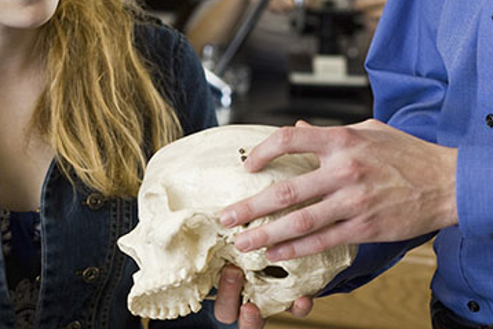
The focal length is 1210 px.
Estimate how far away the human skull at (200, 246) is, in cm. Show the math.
Edge pixels: (118, 246), (354, 247)
Physical span ≈ 25.1 cm
Span in pixels = √((354 - 118)² + (247 - 246)²) = 236 px
Depth = focal length × physical span / span in pixels = 1210 × 25.1 / 236 = 128.7 cm
